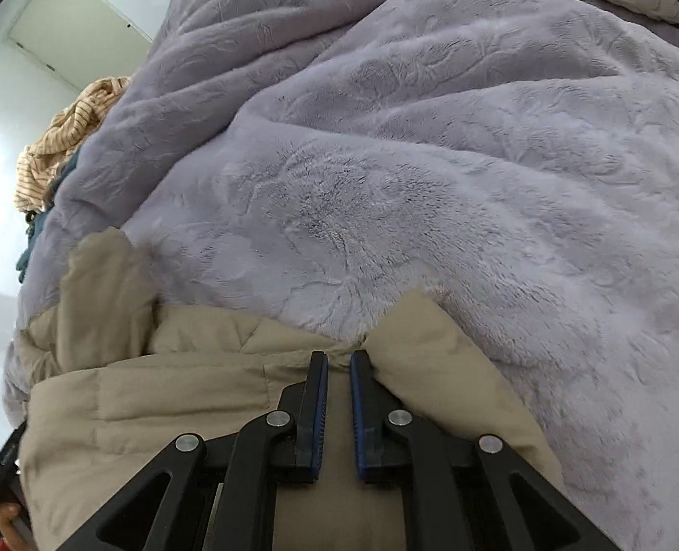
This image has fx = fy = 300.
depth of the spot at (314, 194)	13.9 cm
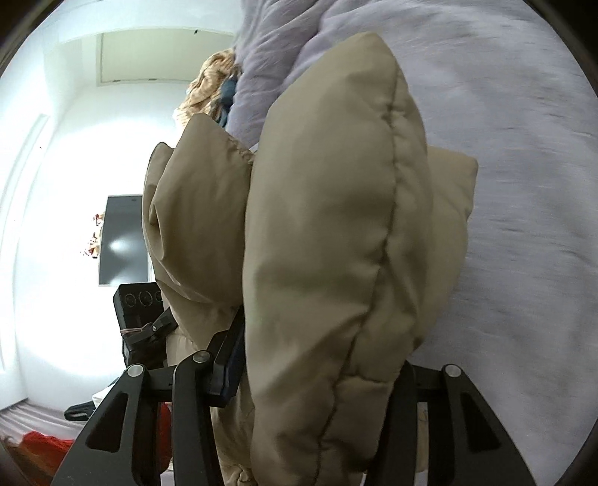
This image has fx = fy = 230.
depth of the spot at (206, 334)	11.3 cm
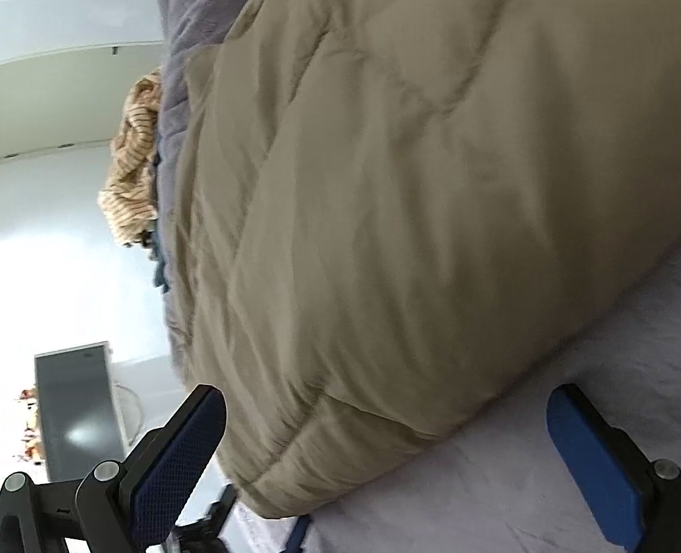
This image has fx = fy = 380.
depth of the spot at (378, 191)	8.0 cm
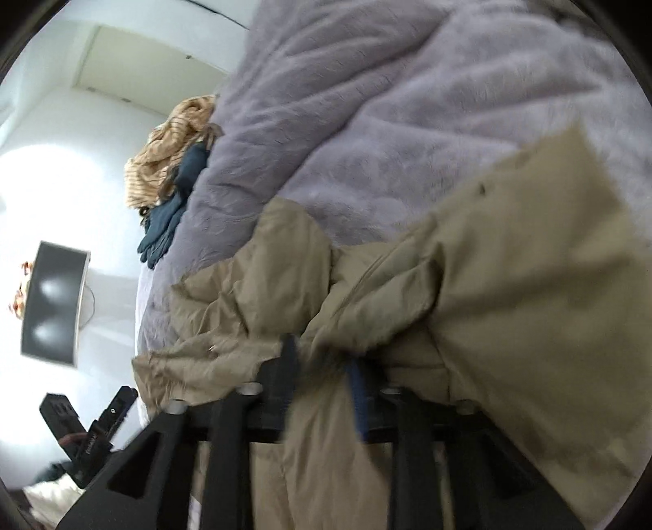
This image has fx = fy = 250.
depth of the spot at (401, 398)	6.9 cm
